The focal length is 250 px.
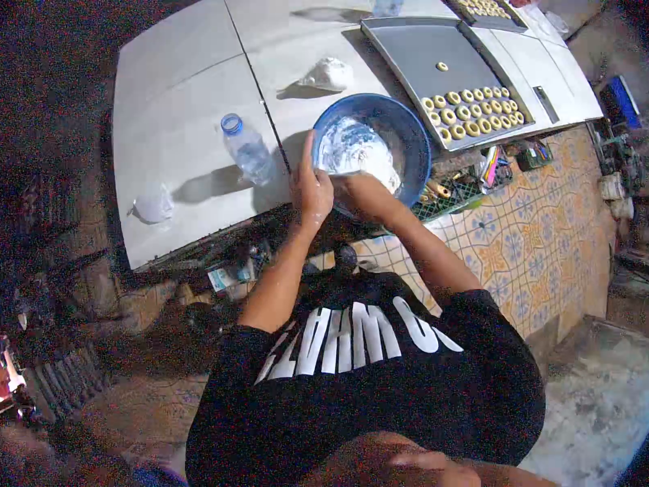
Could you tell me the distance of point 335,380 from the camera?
0.845ft

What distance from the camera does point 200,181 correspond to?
21.80 inches

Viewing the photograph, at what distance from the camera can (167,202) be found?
0.510 meters

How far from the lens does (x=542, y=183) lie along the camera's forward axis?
57.92 inches

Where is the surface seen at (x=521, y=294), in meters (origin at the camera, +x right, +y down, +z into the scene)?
(1.576, 0.401, 1.495)

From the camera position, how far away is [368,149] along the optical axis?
524 mm

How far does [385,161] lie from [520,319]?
1.959 meters

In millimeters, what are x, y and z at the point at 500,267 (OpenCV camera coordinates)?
(1304, 171, 1500)

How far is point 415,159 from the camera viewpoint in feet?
1.755

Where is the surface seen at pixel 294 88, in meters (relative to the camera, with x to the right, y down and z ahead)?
(-0.072, -0.396, 0.545)

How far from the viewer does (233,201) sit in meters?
0.546

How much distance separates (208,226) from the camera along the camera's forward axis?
1.790 ft

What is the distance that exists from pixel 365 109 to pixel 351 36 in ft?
0.929

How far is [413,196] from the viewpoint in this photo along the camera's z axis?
55.5 cm
